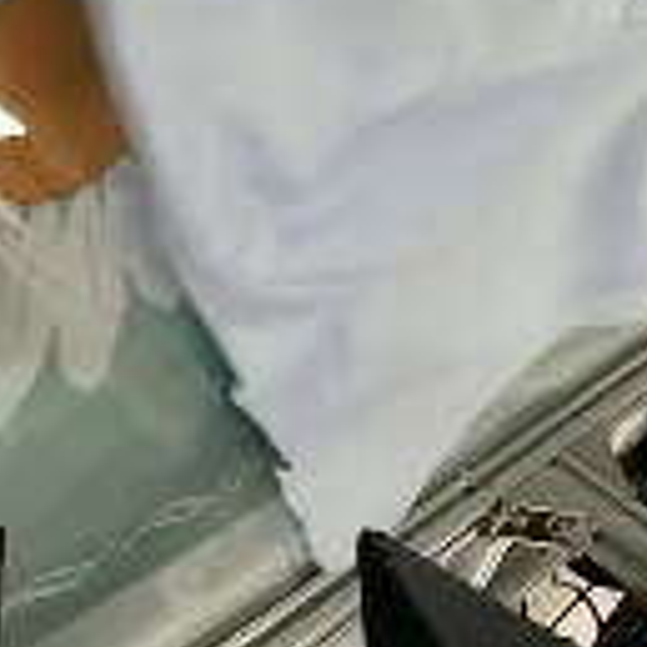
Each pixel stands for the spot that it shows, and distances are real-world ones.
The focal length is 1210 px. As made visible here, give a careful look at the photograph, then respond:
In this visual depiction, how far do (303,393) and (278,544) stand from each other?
0.234 feet

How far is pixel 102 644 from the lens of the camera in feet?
0.877

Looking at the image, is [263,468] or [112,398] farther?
[263,468]

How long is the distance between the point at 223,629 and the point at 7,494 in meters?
0.137

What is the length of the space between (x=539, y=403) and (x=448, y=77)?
0.731 ft

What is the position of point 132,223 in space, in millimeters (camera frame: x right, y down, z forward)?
(-30, -16, 187)

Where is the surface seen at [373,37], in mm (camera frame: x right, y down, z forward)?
(8, -49, 212)

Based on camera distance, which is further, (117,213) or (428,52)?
(428,52)

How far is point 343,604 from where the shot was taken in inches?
14.59

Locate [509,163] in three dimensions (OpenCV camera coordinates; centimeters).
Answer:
(4.1, -3.6, 28.0)

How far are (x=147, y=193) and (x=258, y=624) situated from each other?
0.185m

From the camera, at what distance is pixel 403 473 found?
342mm

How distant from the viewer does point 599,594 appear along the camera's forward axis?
467mm

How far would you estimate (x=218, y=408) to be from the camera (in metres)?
0.246

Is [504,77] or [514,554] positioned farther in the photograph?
[514,554]

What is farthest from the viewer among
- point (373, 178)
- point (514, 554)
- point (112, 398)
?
point (514, 554)

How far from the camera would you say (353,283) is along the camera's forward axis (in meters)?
0.255

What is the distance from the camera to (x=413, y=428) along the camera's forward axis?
32.7cm

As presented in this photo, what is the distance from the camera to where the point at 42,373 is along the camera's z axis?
0.622 ft

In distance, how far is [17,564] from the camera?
0.217 meters

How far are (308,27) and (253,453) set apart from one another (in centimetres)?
10.9

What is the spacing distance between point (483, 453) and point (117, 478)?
217 millimetres

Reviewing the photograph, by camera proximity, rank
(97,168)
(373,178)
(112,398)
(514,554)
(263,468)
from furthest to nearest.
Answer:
(514,554)
(263,468)
(373,178)
(112,398)
(97,168)
